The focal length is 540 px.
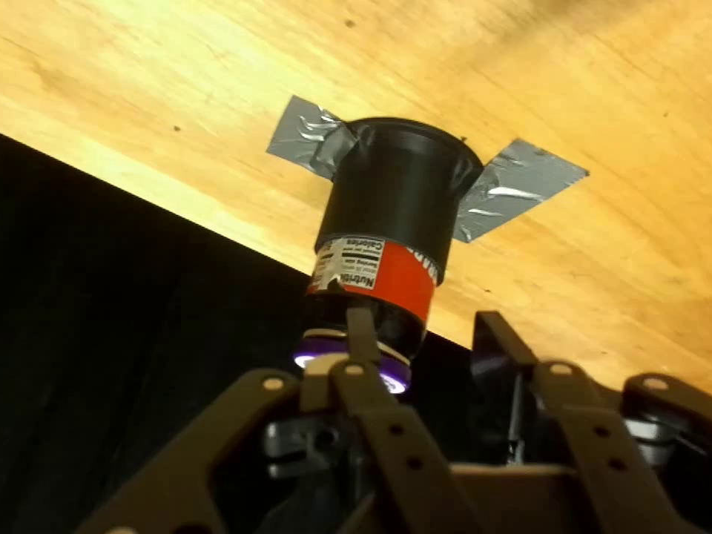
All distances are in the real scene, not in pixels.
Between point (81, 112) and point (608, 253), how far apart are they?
38.0 cm

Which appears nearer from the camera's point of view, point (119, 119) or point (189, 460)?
point (189, 460)

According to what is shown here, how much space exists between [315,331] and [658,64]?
0.625ft

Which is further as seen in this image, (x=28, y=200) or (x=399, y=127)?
(x=28, y=200)

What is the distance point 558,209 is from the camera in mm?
350

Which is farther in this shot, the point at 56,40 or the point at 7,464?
the point at 7,464

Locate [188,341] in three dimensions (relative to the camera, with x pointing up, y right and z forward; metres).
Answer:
(-0.099, -0.224, 0.712)

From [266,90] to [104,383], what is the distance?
0.500m

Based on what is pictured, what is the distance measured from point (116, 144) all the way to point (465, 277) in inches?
12.07

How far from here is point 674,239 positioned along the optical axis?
347mm

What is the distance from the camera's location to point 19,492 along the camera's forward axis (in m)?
0.593

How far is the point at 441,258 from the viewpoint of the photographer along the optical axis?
1.012 ft

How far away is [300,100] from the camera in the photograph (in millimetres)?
307

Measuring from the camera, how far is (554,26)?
225 mm

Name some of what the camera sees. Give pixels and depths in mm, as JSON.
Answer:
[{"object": "black holder", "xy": [401, 196], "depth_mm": 299}]

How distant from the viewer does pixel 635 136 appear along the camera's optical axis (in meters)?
0.273

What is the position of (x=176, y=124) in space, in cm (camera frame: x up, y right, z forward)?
(9.6, -12.1, 36.1)

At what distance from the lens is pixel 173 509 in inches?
3.06
